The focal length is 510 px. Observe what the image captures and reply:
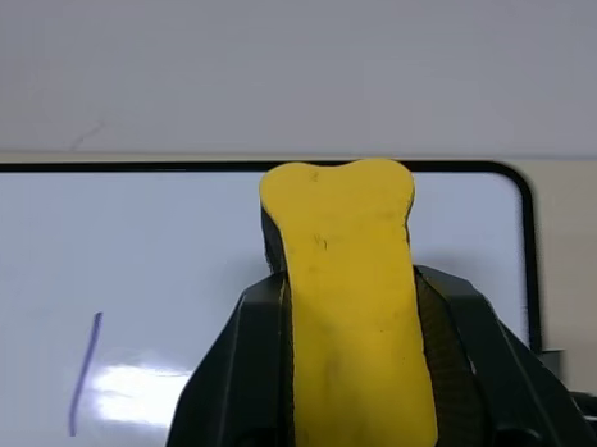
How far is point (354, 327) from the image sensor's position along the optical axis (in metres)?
0.093

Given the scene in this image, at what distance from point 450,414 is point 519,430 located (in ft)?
0.053

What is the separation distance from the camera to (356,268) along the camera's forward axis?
0.100 metres

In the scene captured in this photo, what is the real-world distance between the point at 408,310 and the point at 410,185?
3.3 cm

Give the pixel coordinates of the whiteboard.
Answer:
(54, 270)

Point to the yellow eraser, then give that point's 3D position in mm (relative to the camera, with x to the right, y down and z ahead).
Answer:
[346,332], at (9, 20, 92)

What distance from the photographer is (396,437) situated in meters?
0.083

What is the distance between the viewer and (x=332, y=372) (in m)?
0.088

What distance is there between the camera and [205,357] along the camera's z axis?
7.2cm

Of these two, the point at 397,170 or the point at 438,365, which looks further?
the point at 397,170

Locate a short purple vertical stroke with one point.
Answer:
[83, 373]

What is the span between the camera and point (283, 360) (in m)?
0.071

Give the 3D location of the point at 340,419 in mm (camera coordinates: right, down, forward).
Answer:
(7, 33, 85)

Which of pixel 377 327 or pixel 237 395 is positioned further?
pixel 377 327

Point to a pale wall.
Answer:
(309,40)

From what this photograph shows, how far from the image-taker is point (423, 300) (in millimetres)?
94

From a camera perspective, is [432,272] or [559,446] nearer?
[559,446]

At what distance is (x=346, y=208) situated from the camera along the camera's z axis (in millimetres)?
109

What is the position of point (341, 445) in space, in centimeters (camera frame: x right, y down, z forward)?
(0.7, 3.7, 8.3)

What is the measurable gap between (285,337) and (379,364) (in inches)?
0.86
